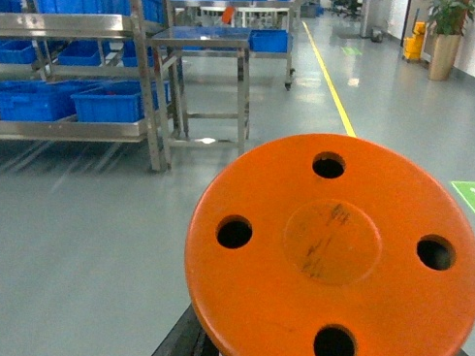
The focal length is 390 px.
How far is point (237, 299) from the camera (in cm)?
6.6
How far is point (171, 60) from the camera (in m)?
2.388
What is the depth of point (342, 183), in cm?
6.7
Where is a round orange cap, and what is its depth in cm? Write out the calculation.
Pixel: (331, 267)
Edges: (199, 203), (466, 337)
Apparent size = √((466 - 199)² + (337 - 203)²) = 299 px
Physical size ≈ 4.9 cm
Distance from the camera = focal length × physical size / apparent size = 390 × 4.9 / 299 = 6.4 cm
